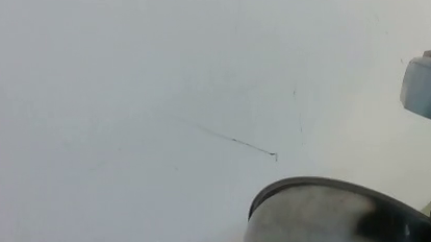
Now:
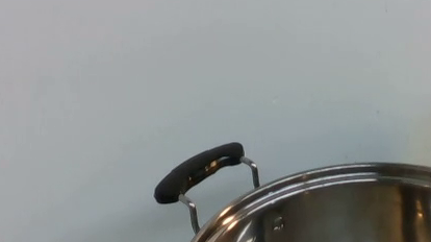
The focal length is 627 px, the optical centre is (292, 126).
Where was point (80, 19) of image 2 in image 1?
out of view
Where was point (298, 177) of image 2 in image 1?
out of view
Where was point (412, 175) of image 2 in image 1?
out of view
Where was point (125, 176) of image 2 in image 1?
out of view
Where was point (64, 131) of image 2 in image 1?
out of view
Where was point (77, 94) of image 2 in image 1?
out of view
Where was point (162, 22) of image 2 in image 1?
out of view
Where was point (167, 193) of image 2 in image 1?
out of view
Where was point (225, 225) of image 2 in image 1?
out of view
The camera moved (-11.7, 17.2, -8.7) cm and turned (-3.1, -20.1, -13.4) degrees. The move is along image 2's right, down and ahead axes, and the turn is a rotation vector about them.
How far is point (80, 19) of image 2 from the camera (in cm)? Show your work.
Match in image 1: out of view, so can't triangulate
Depth ≈ 50.6 cm
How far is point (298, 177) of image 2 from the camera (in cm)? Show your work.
Match in image 1: out of view, so can't triangulate
Depth ≈ 47.6 cm
